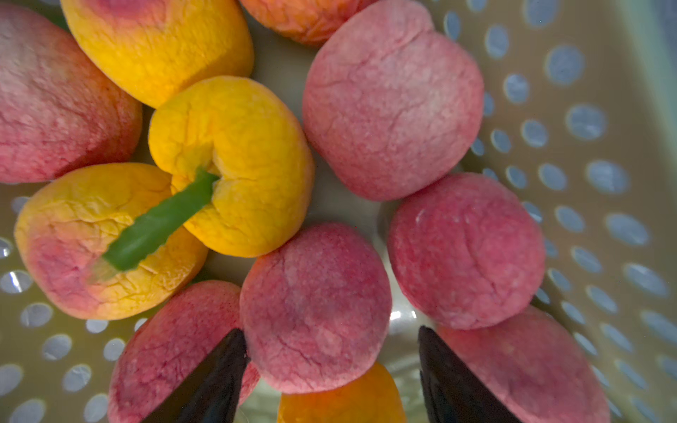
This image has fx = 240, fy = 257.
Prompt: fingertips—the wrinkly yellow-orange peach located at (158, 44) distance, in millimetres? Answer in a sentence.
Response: I'd put it at 121 mm.

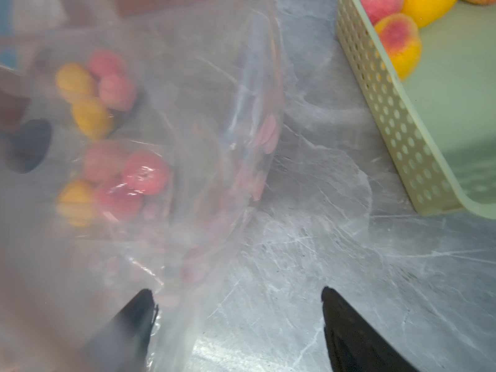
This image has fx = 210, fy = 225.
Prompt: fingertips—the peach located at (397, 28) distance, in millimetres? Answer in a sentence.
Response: I'd put it at 291 mm.

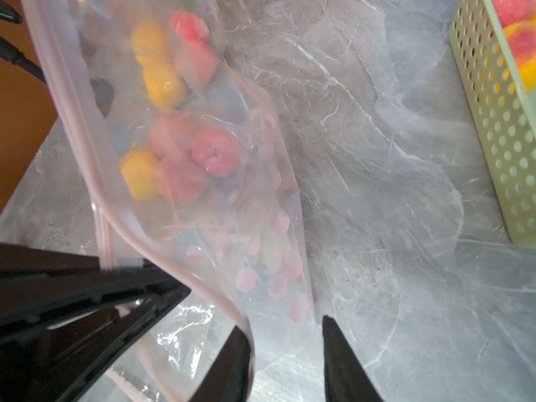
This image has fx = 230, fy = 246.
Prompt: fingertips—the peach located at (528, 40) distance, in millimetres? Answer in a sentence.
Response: I'd put it at 322 mm.

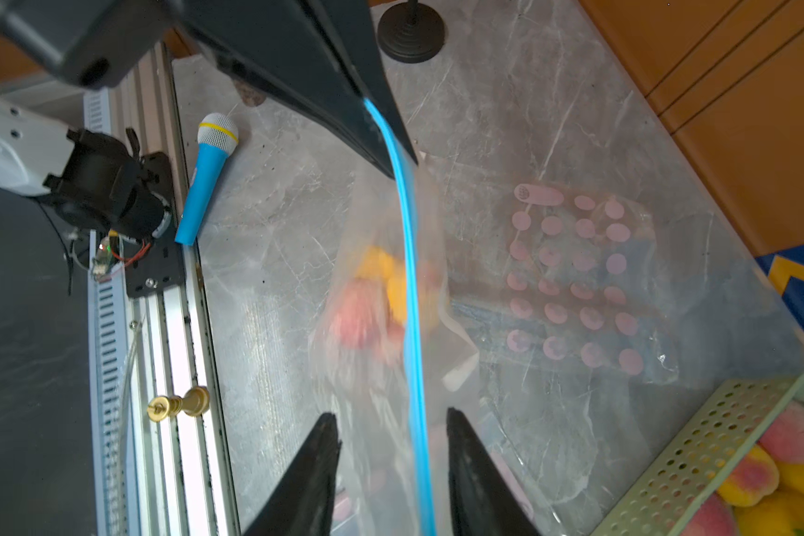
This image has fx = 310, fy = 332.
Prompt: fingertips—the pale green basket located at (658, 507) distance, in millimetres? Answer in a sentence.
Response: I'd put it at 373 mm.

